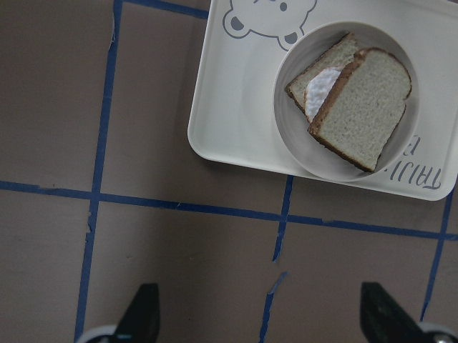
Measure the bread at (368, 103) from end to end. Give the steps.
True size: about 13.3 cm
Opposite edges: (338, 154), (395, 58)
Size in the image = sqrt((395 - 338)^2 + (154 - 58)^2) = 112 px
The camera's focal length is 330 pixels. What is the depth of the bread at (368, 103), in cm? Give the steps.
Depth = focal length * true size / size in the image = 330 * 13.3 / 112 = 39.2 cm
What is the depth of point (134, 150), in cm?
40.3
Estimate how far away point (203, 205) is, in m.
0.42
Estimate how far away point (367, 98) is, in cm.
39.5
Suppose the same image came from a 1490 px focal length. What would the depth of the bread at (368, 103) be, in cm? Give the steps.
Depth = focal length * true size / size in the image = 1490 * 13.3 / 112 = 176.9 cm
